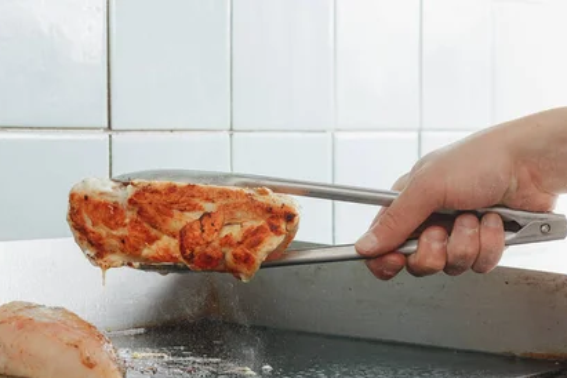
Input: How wide is the metal tongs from the gripper's point of view? I need it in cm. Roughly is fine. Format: JSON
Output: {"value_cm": 5}
Input: What's the camera depth reading for the metal tongs? I need it in cm. Roughly is fine. Format: JSON
Output: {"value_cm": 98}
Input: Looking at this picture, how long is the metal tongs? I need it in cm. Roughly is fine. Format: JSON
Output: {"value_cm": 29}
